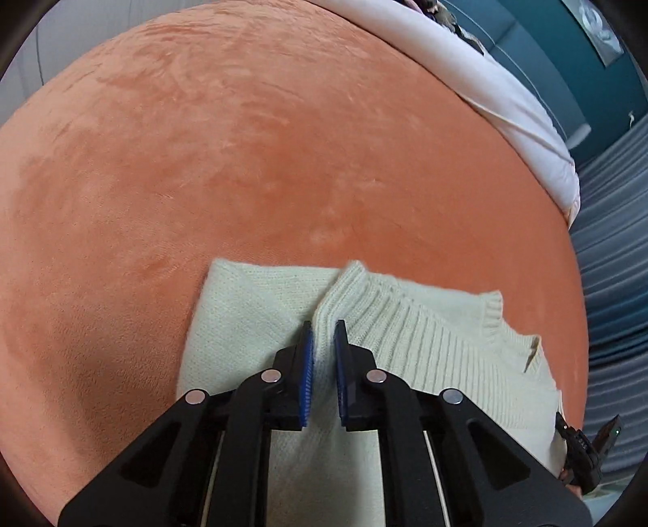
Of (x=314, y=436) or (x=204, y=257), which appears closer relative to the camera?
(x=314, y=436)

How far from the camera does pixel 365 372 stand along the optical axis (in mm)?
79

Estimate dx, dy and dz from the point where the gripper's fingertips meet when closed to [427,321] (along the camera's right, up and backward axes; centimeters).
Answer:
(7.1, -0.2, -2.6)

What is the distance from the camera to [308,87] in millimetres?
215

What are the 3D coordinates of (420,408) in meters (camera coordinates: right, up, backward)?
(0.031, -0.045, -0.066)

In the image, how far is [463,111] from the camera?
0.48 metres

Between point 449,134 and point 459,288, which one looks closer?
point 459,288

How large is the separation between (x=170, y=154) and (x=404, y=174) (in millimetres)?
204

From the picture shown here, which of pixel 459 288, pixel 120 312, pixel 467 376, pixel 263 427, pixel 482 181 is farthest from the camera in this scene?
pixel 482 181

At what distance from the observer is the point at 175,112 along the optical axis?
14.0 cm

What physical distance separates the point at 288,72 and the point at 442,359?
1.013ft

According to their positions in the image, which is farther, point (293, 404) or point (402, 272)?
point (402, 272)

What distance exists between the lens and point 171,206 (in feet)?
0.40

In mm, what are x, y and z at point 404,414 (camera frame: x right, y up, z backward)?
(23, -41, -58)

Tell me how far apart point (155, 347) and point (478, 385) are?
221 millimetres

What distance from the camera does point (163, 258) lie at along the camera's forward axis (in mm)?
113

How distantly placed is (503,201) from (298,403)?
46.7 centimetres

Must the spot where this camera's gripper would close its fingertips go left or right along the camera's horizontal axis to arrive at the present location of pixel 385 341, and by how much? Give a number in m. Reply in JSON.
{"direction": "right", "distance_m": 0.036}

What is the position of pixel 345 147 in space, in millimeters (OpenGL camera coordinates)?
(20, 104, -201)

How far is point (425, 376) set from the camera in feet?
0.45

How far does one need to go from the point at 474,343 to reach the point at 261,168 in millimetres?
211

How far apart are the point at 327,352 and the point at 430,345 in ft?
0.26

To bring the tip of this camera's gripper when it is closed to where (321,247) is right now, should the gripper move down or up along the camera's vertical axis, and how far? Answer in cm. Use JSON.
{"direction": "up", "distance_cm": 4.7}

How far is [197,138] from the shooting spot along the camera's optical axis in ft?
0.47

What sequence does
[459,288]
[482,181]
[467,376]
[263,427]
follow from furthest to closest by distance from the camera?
[482,181] → [459,288] → [467,376] → [263,427]

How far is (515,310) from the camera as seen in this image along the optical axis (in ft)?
0.83

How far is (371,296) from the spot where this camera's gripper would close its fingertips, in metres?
0.04
